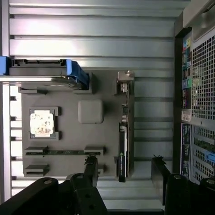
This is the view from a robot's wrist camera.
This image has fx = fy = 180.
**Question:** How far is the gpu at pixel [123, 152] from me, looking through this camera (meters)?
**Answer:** The depth is 0.270 m.

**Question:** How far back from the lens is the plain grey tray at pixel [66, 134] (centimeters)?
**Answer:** Somewhere near 34.7 cm.

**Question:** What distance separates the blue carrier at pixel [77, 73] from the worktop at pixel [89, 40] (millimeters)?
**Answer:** Straight line: 174 mm.

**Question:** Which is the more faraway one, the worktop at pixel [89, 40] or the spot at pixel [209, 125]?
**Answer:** the worktop at pixel [89, 40]

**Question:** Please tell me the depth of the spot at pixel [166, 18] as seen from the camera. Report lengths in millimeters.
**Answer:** Close to 340 mm.

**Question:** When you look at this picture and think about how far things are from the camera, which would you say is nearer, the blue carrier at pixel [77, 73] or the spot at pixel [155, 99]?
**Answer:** Going with the blue carrier at pixel [77, 73].

